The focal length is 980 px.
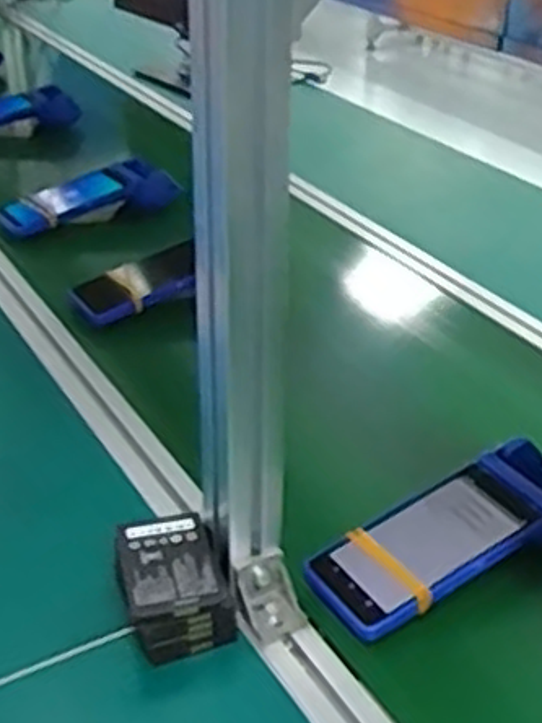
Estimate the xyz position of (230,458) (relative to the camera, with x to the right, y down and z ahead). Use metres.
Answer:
(-0.027, 0.064, 0.656)

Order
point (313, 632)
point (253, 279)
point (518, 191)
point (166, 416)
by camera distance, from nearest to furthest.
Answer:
point (253, 279) → point (313, 632) → point (166, 416) → point (518, 191)

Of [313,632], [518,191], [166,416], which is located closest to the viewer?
[313,632]

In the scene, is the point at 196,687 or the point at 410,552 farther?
the point at 410,552

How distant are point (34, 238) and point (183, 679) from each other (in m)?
0.729

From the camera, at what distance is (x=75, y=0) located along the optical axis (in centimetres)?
252.5

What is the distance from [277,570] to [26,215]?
0.698 meters

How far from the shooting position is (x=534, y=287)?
1470 mm

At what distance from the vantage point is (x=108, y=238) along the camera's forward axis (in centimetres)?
121.8

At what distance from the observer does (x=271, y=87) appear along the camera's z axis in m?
0.521

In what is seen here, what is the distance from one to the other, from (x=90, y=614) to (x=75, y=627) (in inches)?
0.48

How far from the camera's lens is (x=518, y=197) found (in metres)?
1.421

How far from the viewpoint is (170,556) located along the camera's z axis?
0.647 metres

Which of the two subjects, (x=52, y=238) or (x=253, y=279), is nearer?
(x=253, y=279)

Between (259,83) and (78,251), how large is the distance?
0.718 m

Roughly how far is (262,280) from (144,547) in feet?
0.651

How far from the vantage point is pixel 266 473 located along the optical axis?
0.658m

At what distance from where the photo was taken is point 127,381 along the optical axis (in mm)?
994

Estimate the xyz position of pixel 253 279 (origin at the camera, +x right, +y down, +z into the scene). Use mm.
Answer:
(-11, -50, 594)

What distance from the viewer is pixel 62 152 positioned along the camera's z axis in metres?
1.650

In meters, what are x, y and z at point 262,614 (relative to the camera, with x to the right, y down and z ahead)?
(-0.005, 0.168, 0.654)

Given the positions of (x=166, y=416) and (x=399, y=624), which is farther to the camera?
(x=166, y=416)

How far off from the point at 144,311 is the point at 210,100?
1.713 feet
